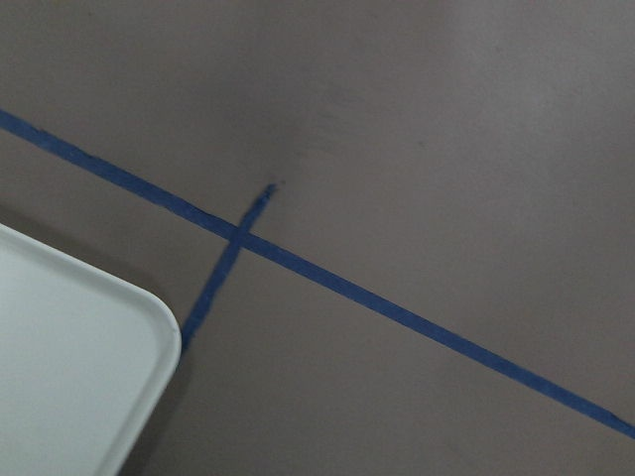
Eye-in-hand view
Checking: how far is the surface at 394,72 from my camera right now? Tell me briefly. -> The surface at 394,72 appears at a camera distance of 12.2 in.
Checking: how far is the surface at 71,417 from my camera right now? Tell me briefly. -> The surface at 71,417 appears at a camera distance of 10.1 in.
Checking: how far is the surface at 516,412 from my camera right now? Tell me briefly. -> The surface at 516,412 appears at a camera distance of 12.2 in.
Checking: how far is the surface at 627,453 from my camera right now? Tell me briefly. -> The surface at 627,453 appears at a camera distance of 12.7 in.
